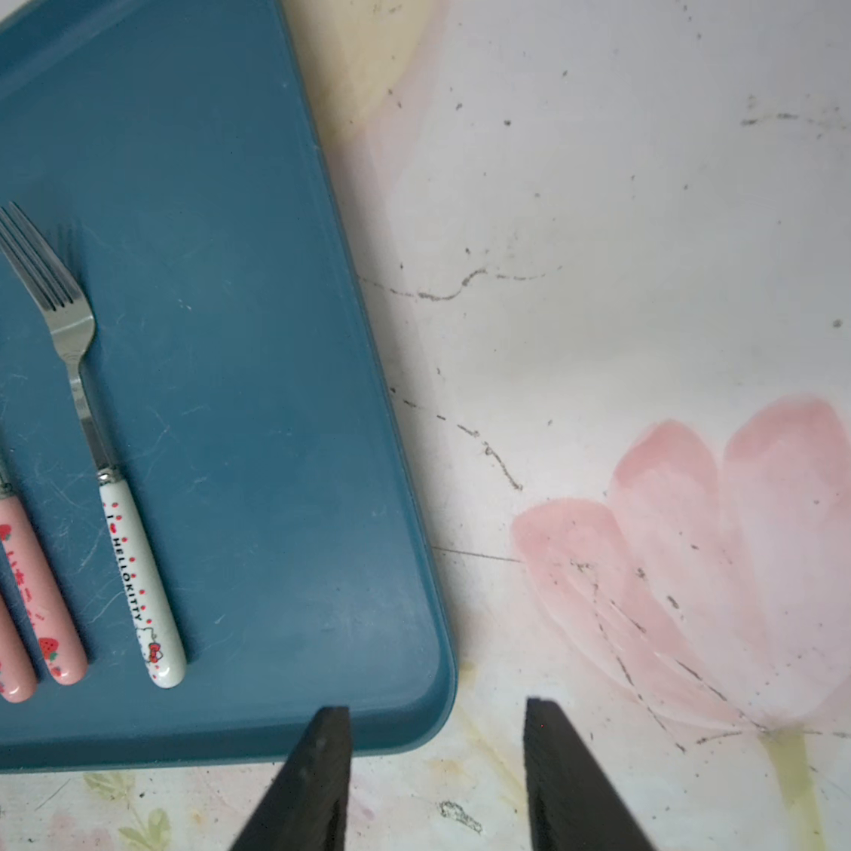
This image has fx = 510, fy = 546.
Input: How far above or below the gripper's pointing line is the blue tray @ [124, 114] in the wrist camera image? [centimeters] No need to be exact. Don't use digits.
Output: eleven centimetres up
Input: Forward distance along the gripper's axis, fingertips to the blue tray? [centimeters] No need to be exact. Don't use digits.
Output: fifteen centimetres
Input: Give the lateral move that would center the gripper on the blue tray. [centimeters] No need to be exact. Don't use digits.
Output: eleven centimetres to the left
